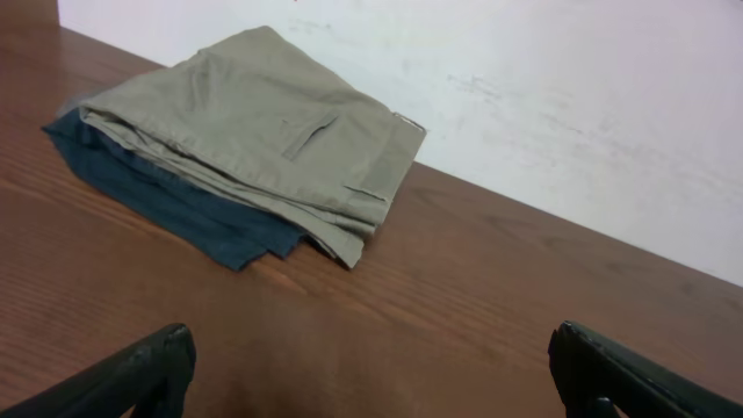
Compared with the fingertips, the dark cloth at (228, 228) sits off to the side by 4.9 in left.
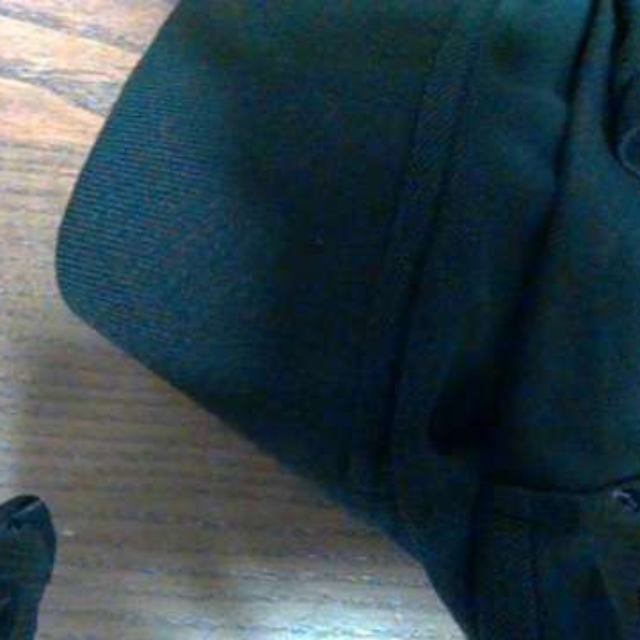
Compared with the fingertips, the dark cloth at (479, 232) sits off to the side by 1.2 in right.
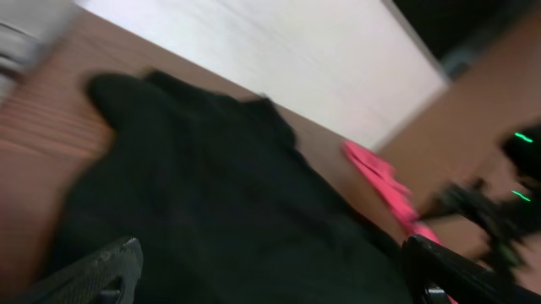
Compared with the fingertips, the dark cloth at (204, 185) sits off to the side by 3.4 in left.
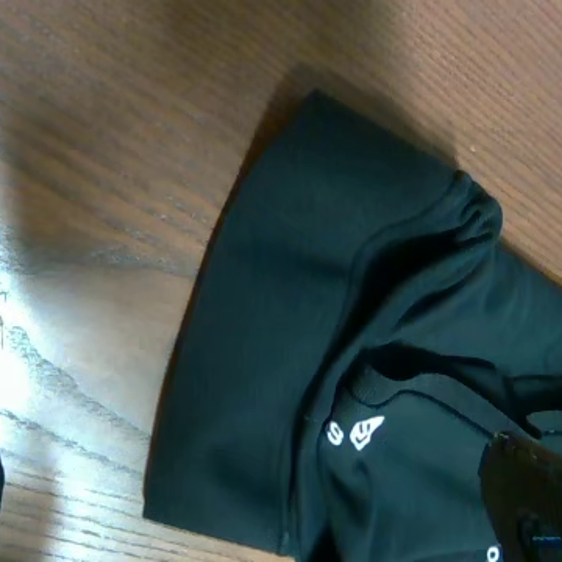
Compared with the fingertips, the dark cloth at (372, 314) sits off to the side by 2.2 in right.
